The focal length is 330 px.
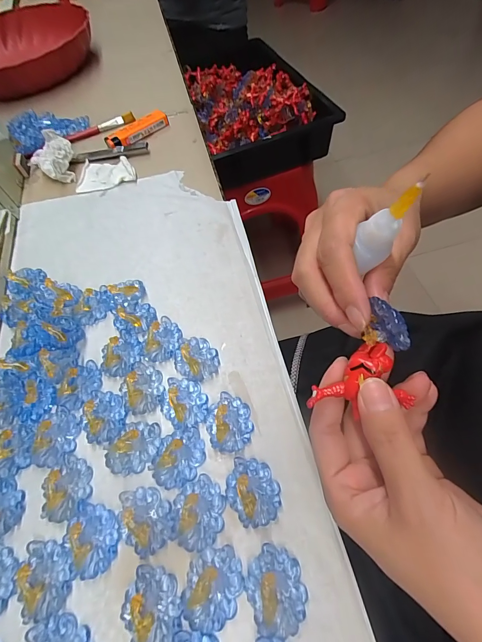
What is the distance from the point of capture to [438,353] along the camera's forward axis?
317 mm

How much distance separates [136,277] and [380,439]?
0.771 feet

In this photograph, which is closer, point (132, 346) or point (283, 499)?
point (283, 499)

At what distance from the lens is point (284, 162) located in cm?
69.3

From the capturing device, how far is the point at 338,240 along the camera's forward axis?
0.544 feet

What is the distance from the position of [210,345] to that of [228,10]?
102.3cm

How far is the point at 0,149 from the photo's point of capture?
373 millimetres

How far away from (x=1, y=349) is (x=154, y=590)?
21.0 centimetres

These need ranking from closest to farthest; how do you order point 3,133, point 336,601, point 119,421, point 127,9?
point 336,601 → point 119,421 → point 3,133 → point 127,9

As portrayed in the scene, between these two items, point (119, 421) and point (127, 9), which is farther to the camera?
point (127, 9)

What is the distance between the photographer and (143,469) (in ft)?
0.70

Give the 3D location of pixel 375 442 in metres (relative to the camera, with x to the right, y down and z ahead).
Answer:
(0.059, 0.053, 0.145)

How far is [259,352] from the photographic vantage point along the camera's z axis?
0.25 m

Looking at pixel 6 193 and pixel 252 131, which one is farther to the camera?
pixel 252 131

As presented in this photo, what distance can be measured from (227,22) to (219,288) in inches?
37.96

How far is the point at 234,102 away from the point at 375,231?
2.196 ft

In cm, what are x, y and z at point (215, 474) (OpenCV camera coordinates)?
(-1.6, 9.6, 20.7)

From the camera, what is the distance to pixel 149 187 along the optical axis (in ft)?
1.16

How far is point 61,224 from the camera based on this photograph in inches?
13.54

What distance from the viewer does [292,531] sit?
188 mm

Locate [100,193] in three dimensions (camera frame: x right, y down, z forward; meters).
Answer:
(-0.154, -0.140, 0.362)

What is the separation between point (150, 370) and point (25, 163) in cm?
32.0

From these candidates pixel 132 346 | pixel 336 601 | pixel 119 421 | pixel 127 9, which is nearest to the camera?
pixel 336 601
